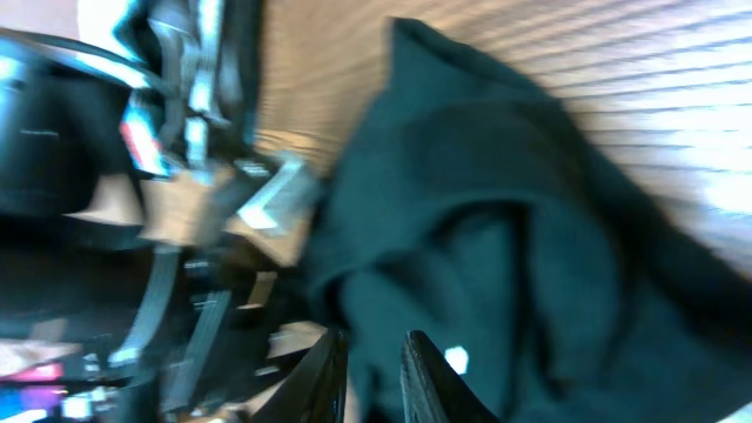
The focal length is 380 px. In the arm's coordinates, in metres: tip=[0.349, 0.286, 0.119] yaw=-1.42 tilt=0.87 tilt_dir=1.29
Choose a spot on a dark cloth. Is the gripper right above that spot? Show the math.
Dark cloth: at (491, 242)
Spot straight below the gripper: (529, 283)
Error right in the picture: about -0.015 m
Error up in the picture: about 0.014 m
Picture right, in the arm's axes = (cos(yaw), sin(yaw)) = (cos(-1.42), sin(-1.42)) = (0.150, -0.989)
Picture up, in the arm's axes = (-sin(yaw), cos(yaw)) = (0.989, 0.150)
Move = error right * picture right + error up * picture up = -0.015 * (0.150, -0.989) + 0.014 * (0.989, 0.150) = (0.012, 0.017) m
Target = tip + move = (0.349, 0.286) + (0.012, 0.017) = (0.361, 0.303) m
Distance to move = sqrt(0.012^2 + 0.017^2) = 0.021 m
Lined up (within 0.02 m)? 0.021 >= 0.02, so no
